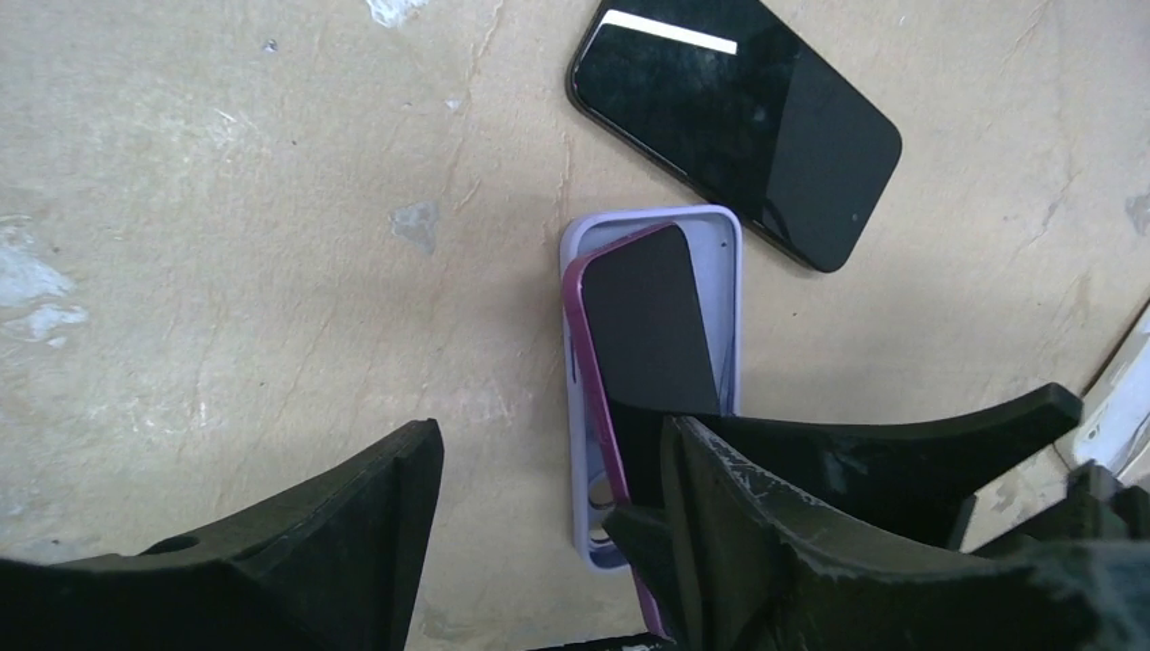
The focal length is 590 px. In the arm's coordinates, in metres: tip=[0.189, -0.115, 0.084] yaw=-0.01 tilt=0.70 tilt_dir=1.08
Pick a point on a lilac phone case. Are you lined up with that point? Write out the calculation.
Lilac phone case: pixel (723, 293)
Spot straight below the gripper: (487, 356)
Gap right in the picture ≈ 0.100 m
Gap up in the picture ≈ 0.019 m
Picture right, in the arm's axes = (cos(yaw), sin(yaw)) = (cos(-0.01), sin(-0.01)) = (1.000, -0.010)
Picture up, in the arm's axes = (-sin(yaw), cos(yaw)) = (0.010, 1.000)
Move = gap right * picture right + gap up * picture up = 0.100 * (1.000, -0.010) + 0.019 * (0.010, 1.000) = (0.100, 0.018) m
Goal = tip + move = (0.189, -0.115) + (0.100, 0.018) = (0.289, -0.097) m
Distance to move = sqrt(0.100^2 + 0.018^2) = 0.102 m
Lined up (within 0.02 m)? 0.102 >= 0.02, so no
